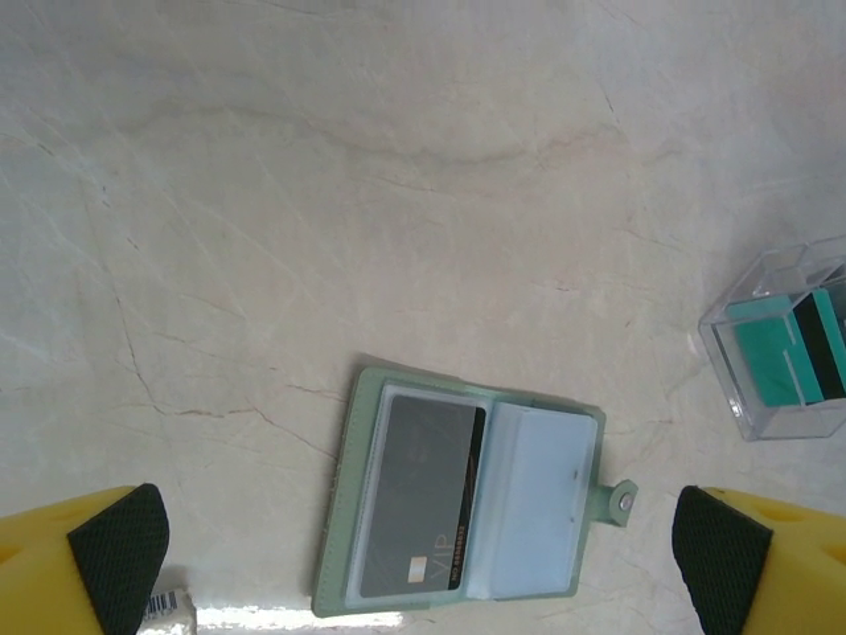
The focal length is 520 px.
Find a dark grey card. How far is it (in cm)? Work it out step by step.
Pixel: (421, 496)
Endpoints: (407, 593), (438, 402)
Apparent span = sqrt((438 - 407)**2 + (593 - 402)**2) = 193 px
Actual span ~ 8.5 cm
Depth = focal length * actual span / apparent span = 520 * 8.5 / 193 = 22.9 cm
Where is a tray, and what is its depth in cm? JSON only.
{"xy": [740, 338], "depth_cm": 35.6}
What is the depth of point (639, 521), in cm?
31.9
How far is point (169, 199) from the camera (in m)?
0.19
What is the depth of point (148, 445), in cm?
18.7
